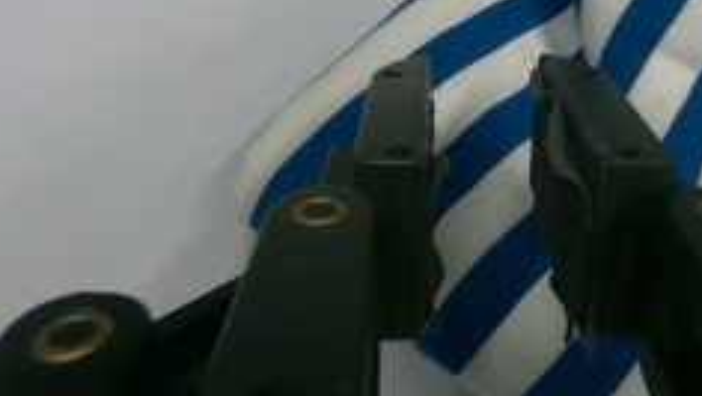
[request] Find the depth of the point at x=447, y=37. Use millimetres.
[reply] 121 millimeters
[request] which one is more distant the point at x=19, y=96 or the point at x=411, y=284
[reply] The point at x=19, y=96
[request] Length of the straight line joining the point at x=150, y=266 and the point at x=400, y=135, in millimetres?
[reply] 70 millimeters
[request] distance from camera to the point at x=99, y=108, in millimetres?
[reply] 143 millimeters
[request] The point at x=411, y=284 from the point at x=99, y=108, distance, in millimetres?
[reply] 91 millimeters
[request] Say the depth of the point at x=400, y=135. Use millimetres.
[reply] 84 millimeters
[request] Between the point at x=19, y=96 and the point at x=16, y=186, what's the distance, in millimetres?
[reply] 20 millimeters
